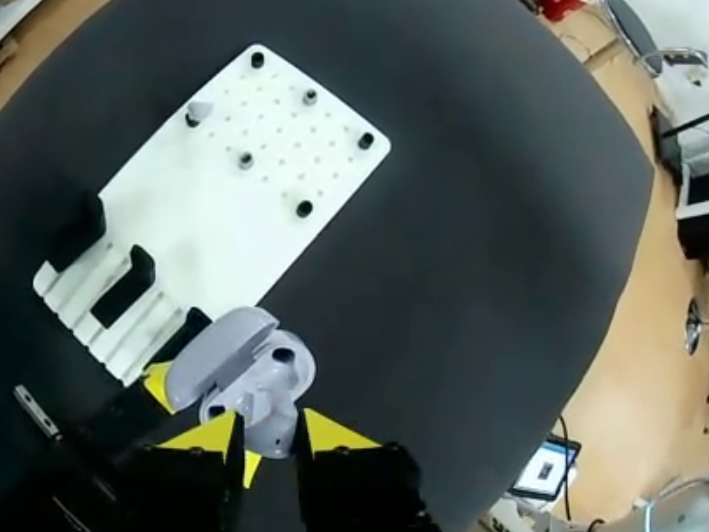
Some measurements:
For this photo, is the white board @ x=268, y=156 or the case @ x=245, y=370 closer to the camera? Use a full sentence.
Answer:
Comparing how far the white board @ x=268, y=156 and the case @ x=245, y=370 are from the camera, the nearer is the case.
What depth would a depth sensor at the camera report for the spot at x=596, y=239? Use a full sentence.
Answer:
The camera is separated from the spot at x=596, y=239 by 378 millimetres.
The spot at x=170, y=220 and the spot at x=482, y=182: which is further from the camera? Use a full sentence.
Answer:
Comparing the spot at x=170, y=220 with the spot at x=482, y=182, the object at greater depth is the spot at x=482, y=182.
What's the z-distance of the spot at x=528, y=196 from the camera? Use a full sentence.
Answer:
The spot at x=528, y=196 is at a depth of 352 millimetres.
Say whether the spot at x=521, y=192 is located less than 500 millimetres from the camera that shot this.
Answer:
yes
